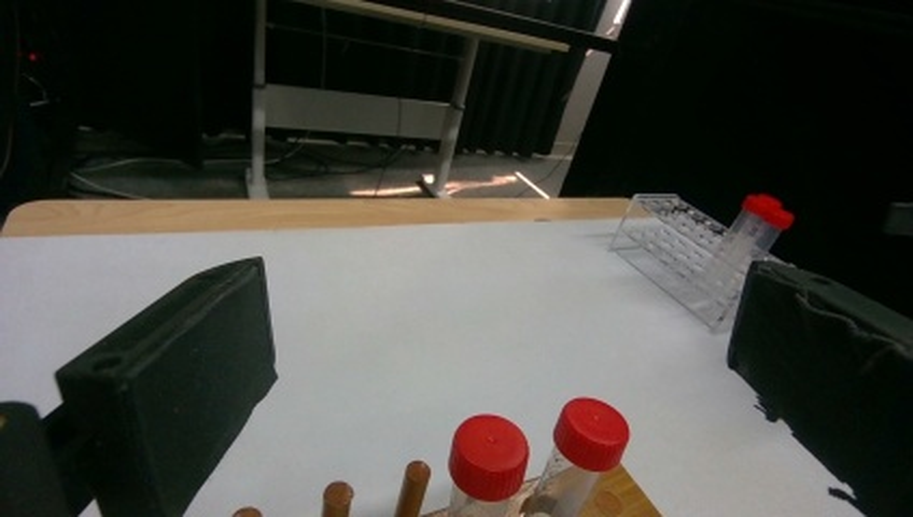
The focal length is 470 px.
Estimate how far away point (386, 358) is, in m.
0.33
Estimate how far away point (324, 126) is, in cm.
174.7
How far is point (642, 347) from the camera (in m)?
0.41
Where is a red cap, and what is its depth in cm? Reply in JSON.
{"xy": [489, 451], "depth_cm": 12.2}
